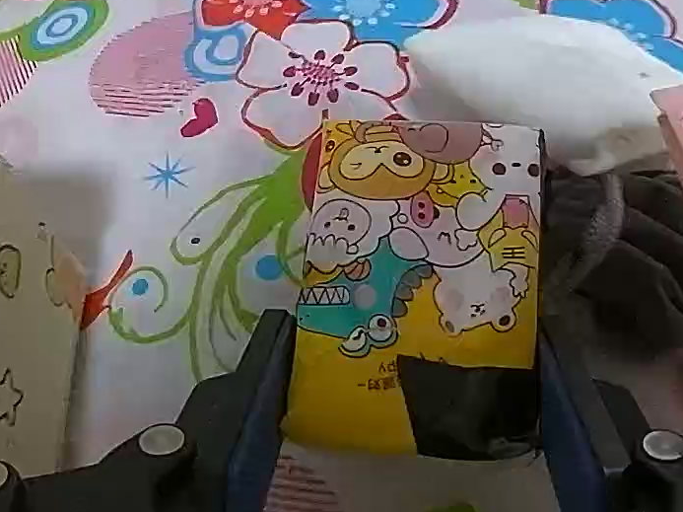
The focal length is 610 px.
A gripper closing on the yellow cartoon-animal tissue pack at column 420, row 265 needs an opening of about 1.8 inches.
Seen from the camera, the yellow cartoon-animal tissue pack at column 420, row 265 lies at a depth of 4.6 inches.
